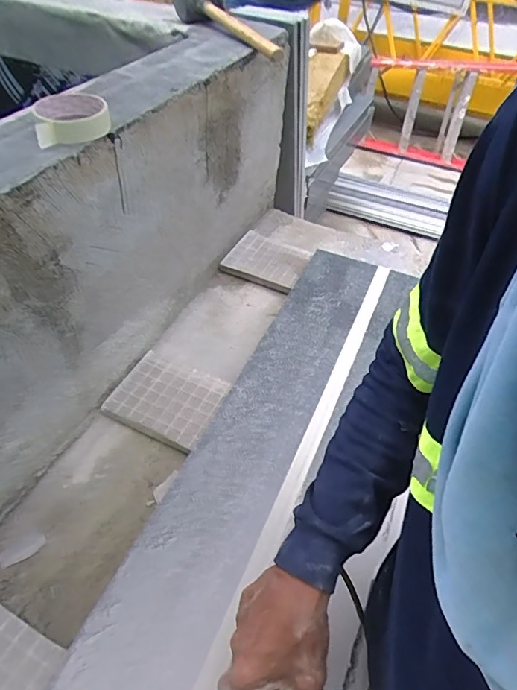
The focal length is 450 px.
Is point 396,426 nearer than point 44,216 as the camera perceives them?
Yes

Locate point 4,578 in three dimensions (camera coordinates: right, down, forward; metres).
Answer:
(-0.305, 0.280, 0.544)

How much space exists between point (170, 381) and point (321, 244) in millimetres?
515

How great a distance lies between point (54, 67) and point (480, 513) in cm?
107.5

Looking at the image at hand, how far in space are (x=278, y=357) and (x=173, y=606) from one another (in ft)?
1.295

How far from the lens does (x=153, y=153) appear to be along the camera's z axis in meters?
0.607

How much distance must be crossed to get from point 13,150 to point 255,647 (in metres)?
0.524

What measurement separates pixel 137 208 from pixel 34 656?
536 millimetres

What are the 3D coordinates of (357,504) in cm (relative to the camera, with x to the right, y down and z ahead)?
(8.6, 13.9, 39.6)

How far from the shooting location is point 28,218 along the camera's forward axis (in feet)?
1.517

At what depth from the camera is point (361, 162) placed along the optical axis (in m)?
2.704

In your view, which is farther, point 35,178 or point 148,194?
point 148,194

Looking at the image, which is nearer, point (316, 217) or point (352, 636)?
point (352, 636)

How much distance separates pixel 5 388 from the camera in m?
0.518

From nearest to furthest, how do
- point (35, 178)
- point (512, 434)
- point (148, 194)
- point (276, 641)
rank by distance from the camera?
point (512, 434), point (276, 641), point (35, 178), point (148, 194)

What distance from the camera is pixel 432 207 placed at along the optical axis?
2.528 metres

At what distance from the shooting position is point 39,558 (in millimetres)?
562

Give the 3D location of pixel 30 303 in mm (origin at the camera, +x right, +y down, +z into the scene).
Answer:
(-253, -46, 505)

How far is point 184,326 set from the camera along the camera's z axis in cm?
84.7

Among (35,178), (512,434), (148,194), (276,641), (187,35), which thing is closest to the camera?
(512,434)

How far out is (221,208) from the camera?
87.0cm

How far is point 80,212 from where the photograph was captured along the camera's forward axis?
1.727 feet

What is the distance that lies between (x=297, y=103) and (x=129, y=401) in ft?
2.458
